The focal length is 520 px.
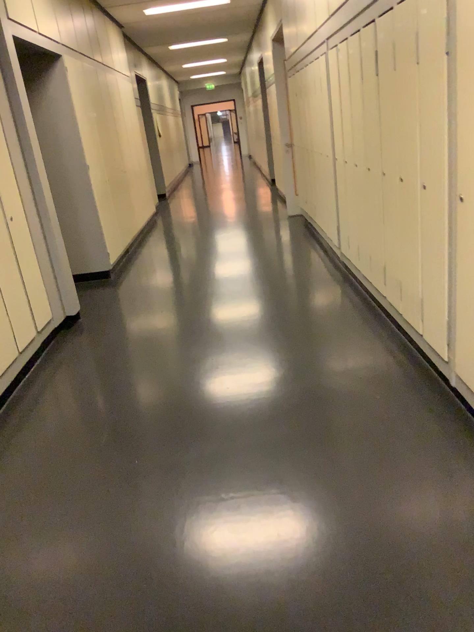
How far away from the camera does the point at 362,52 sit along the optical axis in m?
3.10

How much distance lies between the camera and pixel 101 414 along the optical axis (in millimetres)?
2781

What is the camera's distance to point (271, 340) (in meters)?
3.42

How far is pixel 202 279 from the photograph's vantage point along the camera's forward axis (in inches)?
195

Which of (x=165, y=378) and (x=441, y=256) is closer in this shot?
(x=441, y=256)

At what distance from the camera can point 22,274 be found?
137 inches

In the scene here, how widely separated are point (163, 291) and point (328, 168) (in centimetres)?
183

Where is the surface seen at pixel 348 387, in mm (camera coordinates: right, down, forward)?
(585, 409, 2729)

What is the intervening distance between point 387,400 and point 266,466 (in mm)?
749

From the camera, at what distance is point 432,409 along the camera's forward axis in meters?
2.45

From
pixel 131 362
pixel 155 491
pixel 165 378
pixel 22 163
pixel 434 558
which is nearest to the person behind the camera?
pixel 434 558

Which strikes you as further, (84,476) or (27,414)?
(27,414)

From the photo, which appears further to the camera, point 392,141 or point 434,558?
point 392,141

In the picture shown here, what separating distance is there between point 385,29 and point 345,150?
118 centimetres

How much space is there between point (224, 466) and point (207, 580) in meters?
0.59

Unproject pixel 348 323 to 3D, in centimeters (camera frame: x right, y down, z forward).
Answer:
(76, 10, 355)

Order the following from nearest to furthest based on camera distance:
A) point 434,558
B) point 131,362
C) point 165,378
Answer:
point 434,558
point 165,378
point 131,362

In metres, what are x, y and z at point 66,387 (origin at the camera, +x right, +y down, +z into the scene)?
(-1.01, 0.47, 3.12)

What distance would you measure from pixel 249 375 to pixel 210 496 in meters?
1.01

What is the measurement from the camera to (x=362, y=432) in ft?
7.68

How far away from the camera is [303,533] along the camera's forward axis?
1.82 metres

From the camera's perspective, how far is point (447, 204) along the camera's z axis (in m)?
2.15

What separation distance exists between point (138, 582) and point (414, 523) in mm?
950
